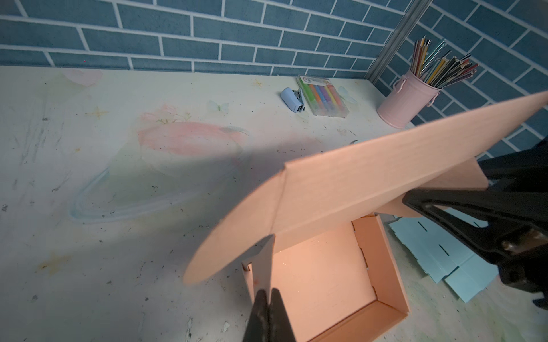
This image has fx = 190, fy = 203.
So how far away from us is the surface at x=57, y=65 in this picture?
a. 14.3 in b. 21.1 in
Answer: a. 14.3 in
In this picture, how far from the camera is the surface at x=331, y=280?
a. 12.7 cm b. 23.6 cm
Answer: b. 23.6 cm
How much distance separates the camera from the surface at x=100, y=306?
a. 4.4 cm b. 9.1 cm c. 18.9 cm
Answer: c. 18.9 cm
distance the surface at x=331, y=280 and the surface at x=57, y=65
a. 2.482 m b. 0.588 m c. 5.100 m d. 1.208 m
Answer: b. 0.588 m
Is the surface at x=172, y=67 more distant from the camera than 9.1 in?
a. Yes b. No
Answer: a. Yes
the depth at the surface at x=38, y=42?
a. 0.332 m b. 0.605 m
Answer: a. 0.332 m
